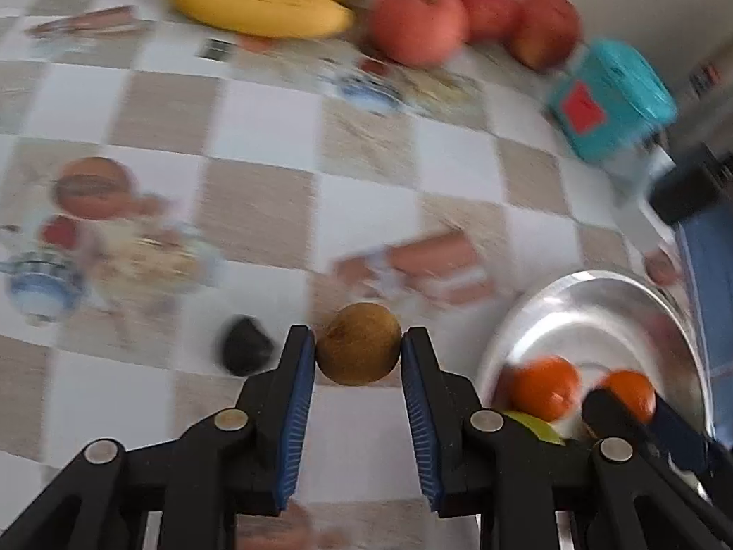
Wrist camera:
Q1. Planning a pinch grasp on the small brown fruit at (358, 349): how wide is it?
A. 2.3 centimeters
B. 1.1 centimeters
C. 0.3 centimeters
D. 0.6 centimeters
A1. A. 2.3 centimeters

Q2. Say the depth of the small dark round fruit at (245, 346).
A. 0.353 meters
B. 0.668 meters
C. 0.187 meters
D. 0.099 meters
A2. C. 0.187 meters

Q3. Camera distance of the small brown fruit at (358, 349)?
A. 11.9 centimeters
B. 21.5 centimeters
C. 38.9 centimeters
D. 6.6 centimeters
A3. A. 11.9 centimeters

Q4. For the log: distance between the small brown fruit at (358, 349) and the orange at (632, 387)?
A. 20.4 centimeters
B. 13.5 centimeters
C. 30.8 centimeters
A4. B. 13.5 centimeters

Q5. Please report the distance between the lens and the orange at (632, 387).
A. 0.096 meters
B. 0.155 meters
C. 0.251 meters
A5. B. 0.155 meters

